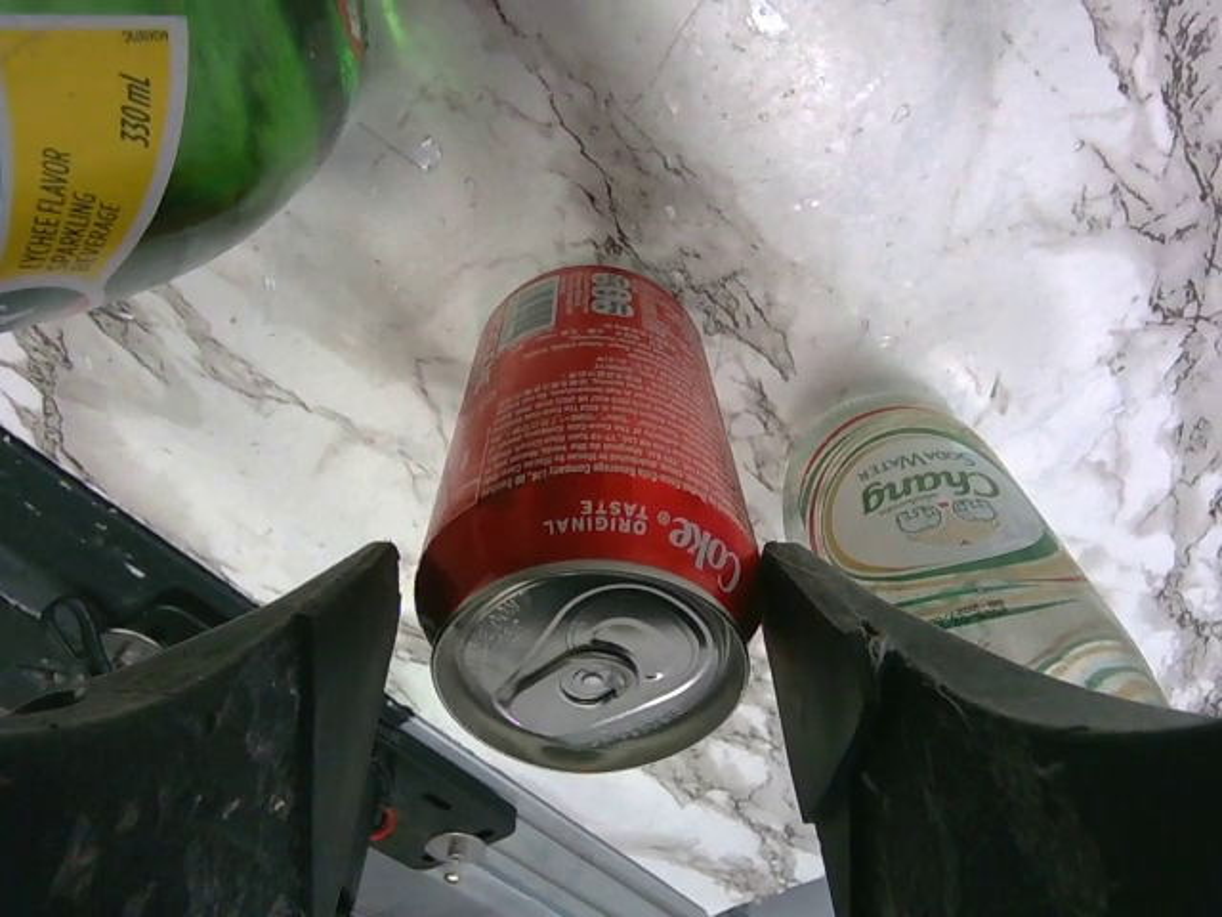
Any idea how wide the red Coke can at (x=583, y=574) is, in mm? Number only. 60
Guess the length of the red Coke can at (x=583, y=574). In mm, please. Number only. 120
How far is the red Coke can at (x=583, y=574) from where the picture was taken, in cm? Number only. 11.9
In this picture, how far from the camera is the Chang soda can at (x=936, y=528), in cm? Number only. 17.5
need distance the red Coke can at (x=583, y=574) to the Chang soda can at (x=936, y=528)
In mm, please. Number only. 97
